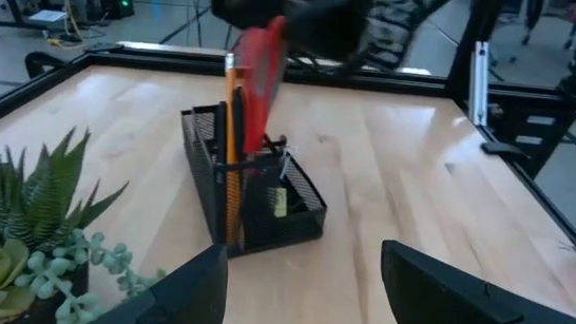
How far must the end effector travel sideways and vertically to aim directly at the orange pencil seen at 230,137?
a: left by 4.2 cm, up by 0.4 cm
b: right by 4.2 cm, up by 0.4 cm
a
Gripper vs the red-handled scissors seen at 264,69 in the camera picture: move up or move down to point straight at it?
a: up
b: down
a
Distance, please: fingertips to the small green plant seen at 14,254.
a: 10.3 cm
b: 18.7 cm
b
Suppose you drive the end effector forward by 8.9 cm. Would you still come up short of the red-handled scissors seen at 264,69?
a: No
b: Yes
b
Is the red-handled scissors seen at 264,69 sitting left or right of the fingertips?
a: left
b: right
a
Along the gripper's forward direction, how far do the fingertips have left to the orange pencil seen at 230,137?
a: 2.4 cm
b: 9.0 cm
c: 4.6 cm
d: 17.6 cm
d
